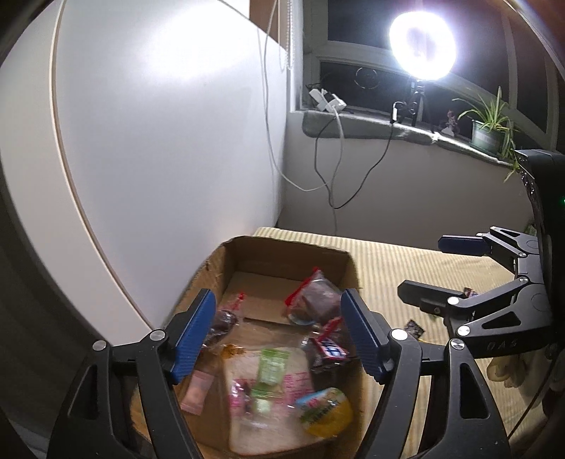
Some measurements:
Question: Out of the spot at (256, 404) and the spot at (228, 71), which is closer in?
Answer: Comparing the spot at (256, 404) with the spot at (228, 71), the nearer to the camera is the spot at (256, 404).

Question: I want to know how far the spot at (297, 392) is from the camera. A rough figure will do.
Answer: Looking through the camera, the spot at (297, 392) is about 0.14 metres away.

Question: What is the distance between the camera and the spot at (175, 304)? A rough figure will do.
Answer: From the lens, the spot at (175, 304) is about 0.20 metres away.

Question: What's the distance between the spot at (190, 195) and the spot at (228, 71)? A rough figure will do.
Answer: The distance of the spot at (190, 195) from the spot at (228, 71) is about 0.18 metres.

Question: In this picture, how far from the camera is the spot at (190, 195)? A rough figure will do.
Answer: From the lens, the spot at (190, 195) is about 0.21 metres away.

